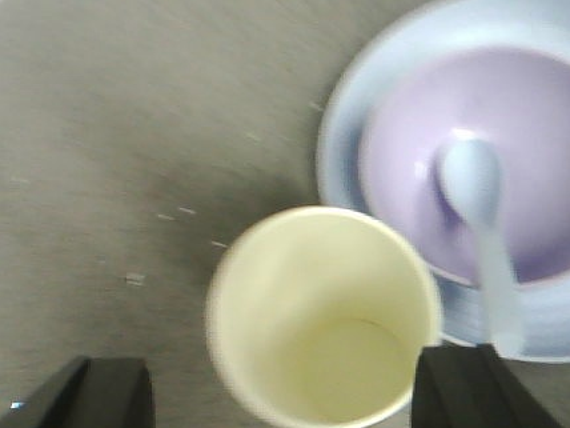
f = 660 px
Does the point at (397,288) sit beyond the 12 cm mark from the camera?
yep
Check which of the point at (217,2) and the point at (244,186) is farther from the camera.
the point at (217,2)
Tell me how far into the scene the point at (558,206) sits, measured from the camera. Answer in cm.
36.3 cm
